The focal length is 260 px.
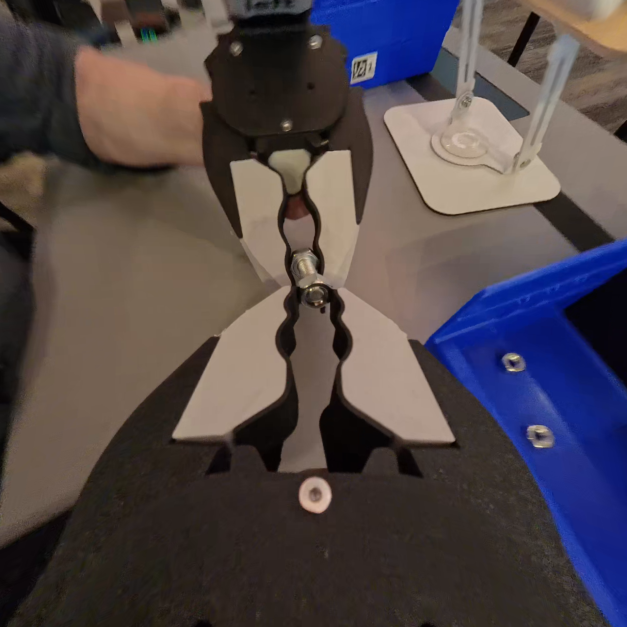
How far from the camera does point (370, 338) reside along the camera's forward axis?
0.304 ft

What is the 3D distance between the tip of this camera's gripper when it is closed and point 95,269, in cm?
28.8

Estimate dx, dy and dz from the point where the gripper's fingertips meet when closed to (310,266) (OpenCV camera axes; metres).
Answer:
(-0.003, -0.015, 0.004)

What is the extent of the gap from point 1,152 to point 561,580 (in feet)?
1.61

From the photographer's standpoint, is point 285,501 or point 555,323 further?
point 555,323

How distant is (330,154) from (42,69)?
309mm

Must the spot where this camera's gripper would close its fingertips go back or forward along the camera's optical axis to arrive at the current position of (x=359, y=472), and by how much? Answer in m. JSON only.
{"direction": "forward", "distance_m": 0.057}

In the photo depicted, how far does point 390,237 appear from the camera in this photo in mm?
300

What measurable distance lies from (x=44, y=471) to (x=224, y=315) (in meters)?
0.18

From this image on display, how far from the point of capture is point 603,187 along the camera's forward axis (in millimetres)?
321

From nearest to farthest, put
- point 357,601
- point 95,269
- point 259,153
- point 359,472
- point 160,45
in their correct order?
point 357,601 → point 259,153 → point 359,472 → point 95,269 → point 160,45

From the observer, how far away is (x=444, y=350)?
0.621ft

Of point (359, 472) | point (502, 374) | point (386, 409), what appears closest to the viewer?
point (386, 409)

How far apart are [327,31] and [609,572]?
14.51 inches

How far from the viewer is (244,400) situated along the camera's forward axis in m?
0.07

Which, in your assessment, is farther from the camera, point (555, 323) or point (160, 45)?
point (160, 45)

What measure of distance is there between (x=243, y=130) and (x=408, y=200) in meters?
0.24

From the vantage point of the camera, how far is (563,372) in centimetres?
22.7

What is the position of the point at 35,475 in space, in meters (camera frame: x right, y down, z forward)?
(-0.219, 0.128, 0.207)

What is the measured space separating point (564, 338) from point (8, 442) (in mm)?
488

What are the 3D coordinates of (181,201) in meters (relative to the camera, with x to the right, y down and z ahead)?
(-0.169, -0.142, 0.335)

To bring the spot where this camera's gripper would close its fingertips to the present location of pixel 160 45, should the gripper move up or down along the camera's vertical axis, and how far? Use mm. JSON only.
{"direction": "up", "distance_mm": 530}

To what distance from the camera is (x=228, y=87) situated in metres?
0.14

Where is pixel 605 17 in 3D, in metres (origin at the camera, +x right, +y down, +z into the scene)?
(0.184, -0.187, 0.166)

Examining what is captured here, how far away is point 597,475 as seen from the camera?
196 millimetres

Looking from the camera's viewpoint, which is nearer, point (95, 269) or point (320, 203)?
point (320, 203)

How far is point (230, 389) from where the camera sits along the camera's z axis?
0.07 metres
